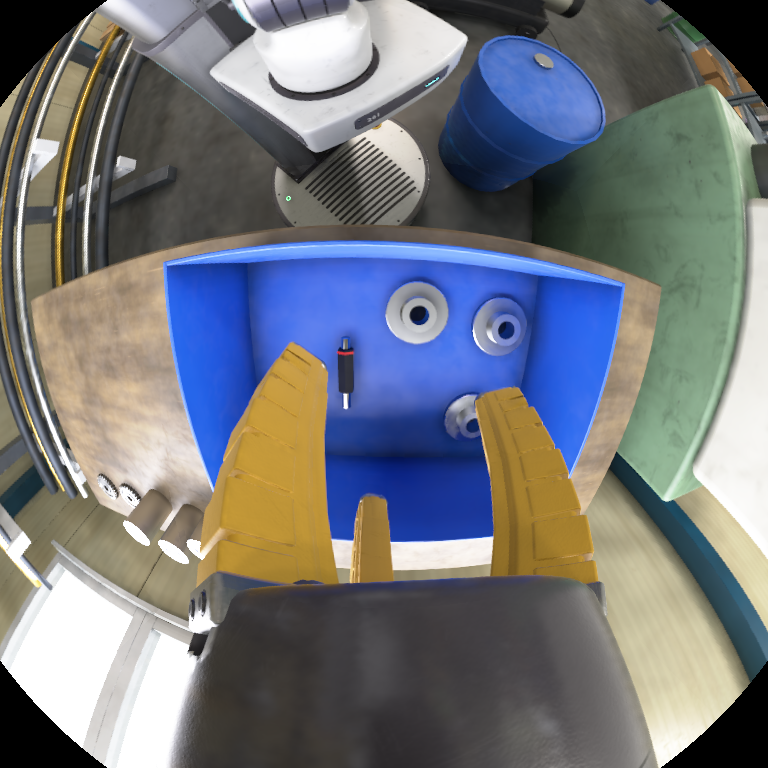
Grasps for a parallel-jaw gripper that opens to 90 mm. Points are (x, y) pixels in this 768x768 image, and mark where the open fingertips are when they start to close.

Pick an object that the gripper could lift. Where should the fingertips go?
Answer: [[331, 370], [362, 371]]

